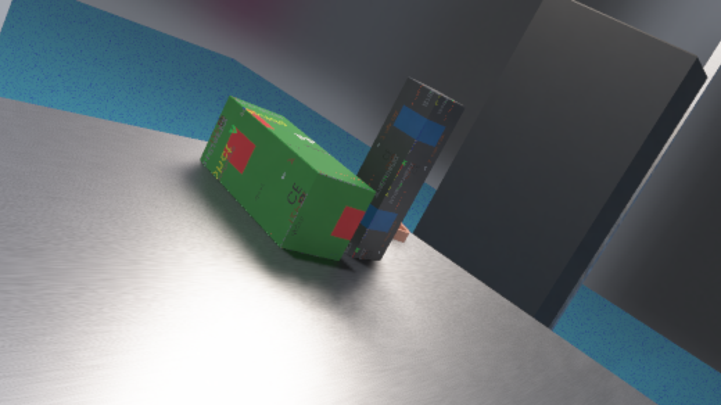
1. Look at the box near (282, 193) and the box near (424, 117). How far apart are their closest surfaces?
0.019 metres
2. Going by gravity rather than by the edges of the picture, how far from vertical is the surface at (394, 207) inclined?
0°
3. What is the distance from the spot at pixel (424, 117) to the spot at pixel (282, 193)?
0.142 metres
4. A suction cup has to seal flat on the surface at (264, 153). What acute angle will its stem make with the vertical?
90°
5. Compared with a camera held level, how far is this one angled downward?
12°
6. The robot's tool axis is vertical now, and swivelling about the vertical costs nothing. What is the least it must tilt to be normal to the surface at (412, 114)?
90°
